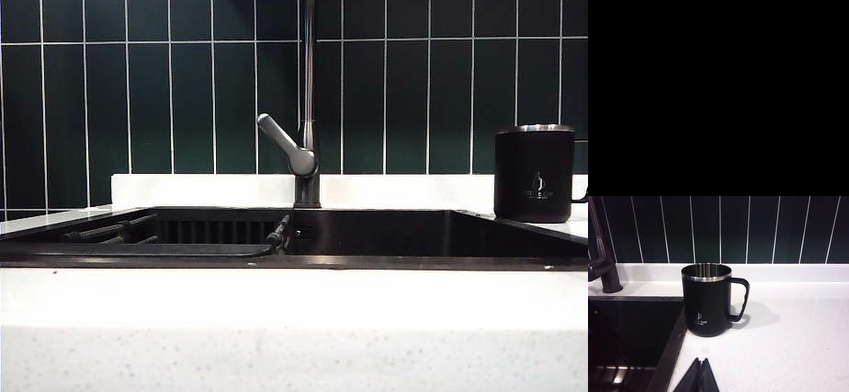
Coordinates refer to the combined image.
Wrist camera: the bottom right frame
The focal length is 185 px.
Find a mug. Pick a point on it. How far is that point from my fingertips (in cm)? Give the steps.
Where the fingertips would meet: pixel (703, 365), depth: about 9.6 cm
Mug: pixel (707, 300), depth: about 29.2 cm
Ahead = object depth - fingertip depth = 29.2 - 9.6 = 19.6 cm
Right of the fingertips: about -1.2 cm
Down from the fingertips: about -2.6 cm
Distance = sqrt(ahead^2 + right^2 + down^2) = sqrt(19.6^2 + (-1.2)^2 + (-2.6)^2) = 19.8 cm
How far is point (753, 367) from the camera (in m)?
0.261
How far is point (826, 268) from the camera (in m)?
0.536
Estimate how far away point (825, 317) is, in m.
0.379
